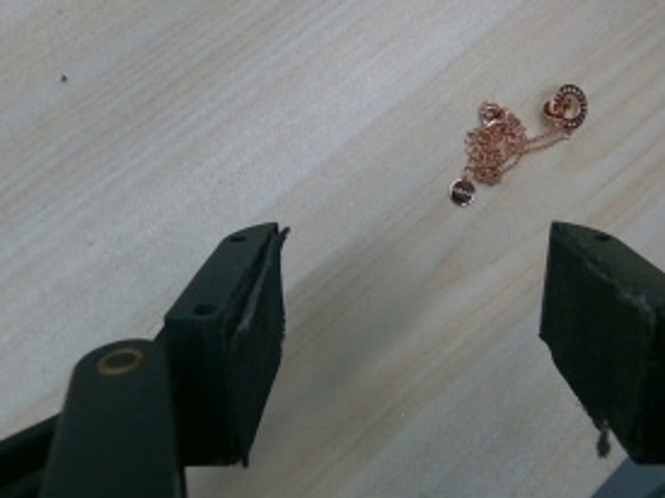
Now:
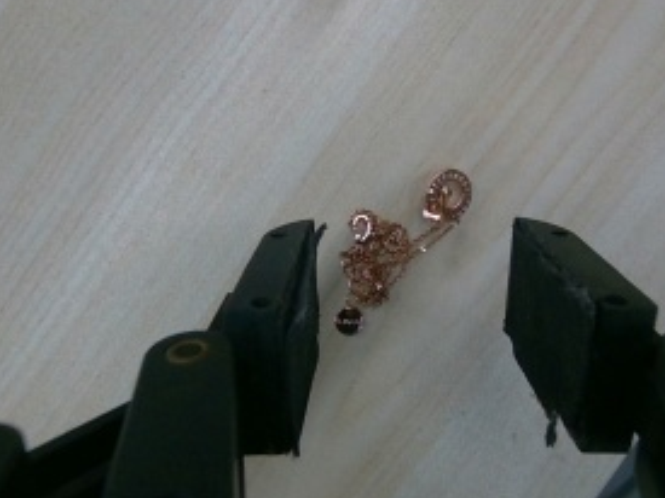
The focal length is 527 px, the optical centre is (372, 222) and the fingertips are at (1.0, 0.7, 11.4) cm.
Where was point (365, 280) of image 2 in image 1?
[484, 159]
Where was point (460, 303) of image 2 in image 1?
[561, 205]
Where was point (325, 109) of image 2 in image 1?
[476, 17]
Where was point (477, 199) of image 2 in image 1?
[589, 121]
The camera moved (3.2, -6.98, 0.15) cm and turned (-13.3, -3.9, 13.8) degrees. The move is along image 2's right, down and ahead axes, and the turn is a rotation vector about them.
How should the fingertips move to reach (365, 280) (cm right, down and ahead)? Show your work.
Match in image 1: (484, 159)
Lens distortion: small
Without the rotation = (484, 159) rotated by (13.3, 3.9, -13.8) degrees = (495, -4)
Disparity in y = -4 - 280 = -284 px
Pixels from centre = -4 - 222 = -226 px
Depth = (focal length · move down - pixels from centre · move ahead) / disparity = (527 · (-6.98) - (-226) · 0.15) / (-284) = (-3678.46 - (-33.9)) / (-284) = -3644.56 / (-284) = 12.8 cm
Right of the camera = (x - centre x) · depth / focal length = (365 - 372) · 12.8 / 527 = -0.2 cm
Down from the camera = (y - centre y) · depth / focal length = (280 - 222) · 12.8 / 527 = 1.4 cm
From the fingertips = (right, down, depth) - fingertips = (-0.2, 1.4, 12.8) - (1.0, 0.7, 11.4) = (-1.2, 0.7, 1.4) cm
Between the fingers? maybe
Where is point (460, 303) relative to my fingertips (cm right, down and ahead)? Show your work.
Match in image 1: (561, 205)
Lens distortion: small
Without the rotation = (561, 205) rotated by (13.3, 3.9, -13.8) degrees = (587, 25)
Disparity in y = 25 - 303 = -278 px
Pixels from centre = 25 - 222 = -197 px
Depth = (focal length · move down - pixels from centre · move ahead) / disparity = (527 · (-6.98) - (-197) · 0.15) / (-278) = (-3678.46 - (-29.55)) / (-278) = -3648.91 / (-278) = 13.1 cm
Right of the camera = (x - centre x) · depth / focal length = (460 - 372) · 13.1 / 527 = 2.2 cm
Down from the camera = (y - centre y) · depth / focal length = (303 - 222) · 13.1 / 527 = 2.0 cm
From the fingertips = (right, down, depth) - fingertips = (2.2, 2.0, 13.1) - (1.0, 0.7, 11.4) = (1.2, 1.3, 1.7) cm
Between the fingers? maybe
